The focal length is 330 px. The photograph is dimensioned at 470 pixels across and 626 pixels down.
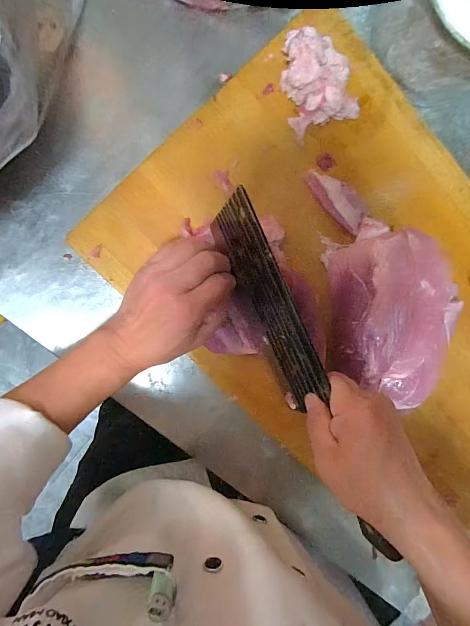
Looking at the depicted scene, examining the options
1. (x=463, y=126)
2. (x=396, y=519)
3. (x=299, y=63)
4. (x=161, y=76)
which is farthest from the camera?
(x=463, y=126)

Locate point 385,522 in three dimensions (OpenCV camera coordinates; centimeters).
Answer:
(9.2, 12.9, 20.4)

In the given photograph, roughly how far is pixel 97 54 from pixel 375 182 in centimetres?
30.6

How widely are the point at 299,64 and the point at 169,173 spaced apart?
15.6 centimetres

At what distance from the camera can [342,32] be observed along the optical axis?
1.131 ft

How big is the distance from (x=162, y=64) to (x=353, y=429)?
0.38 meters

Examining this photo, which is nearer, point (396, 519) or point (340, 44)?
point (396, 519)

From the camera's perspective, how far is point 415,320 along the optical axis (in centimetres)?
32.4

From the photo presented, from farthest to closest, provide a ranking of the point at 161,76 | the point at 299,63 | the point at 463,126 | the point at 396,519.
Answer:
the point at 463,126
the point at 161,76
the point at 299,63
the point at 396,519

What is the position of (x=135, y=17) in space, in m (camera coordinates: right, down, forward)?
(-0.097, -0.288, 0.324)

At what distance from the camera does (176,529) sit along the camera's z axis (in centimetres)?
28.7

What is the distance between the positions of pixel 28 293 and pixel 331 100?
0.35 metres

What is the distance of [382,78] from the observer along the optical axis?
1.173ft

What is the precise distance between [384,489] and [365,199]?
27.7cm

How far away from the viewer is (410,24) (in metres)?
0.31

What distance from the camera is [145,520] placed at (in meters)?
0.30

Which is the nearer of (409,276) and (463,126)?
(409,276)

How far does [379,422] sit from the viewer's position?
0.699ft

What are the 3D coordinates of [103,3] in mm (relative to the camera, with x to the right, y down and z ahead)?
(-125, -295, 315)

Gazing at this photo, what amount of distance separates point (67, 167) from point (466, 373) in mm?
499

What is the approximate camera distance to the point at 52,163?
0.32 metres

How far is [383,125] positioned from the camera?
35.8cm

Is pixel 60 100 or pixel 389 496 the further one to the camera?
pixel 60 100
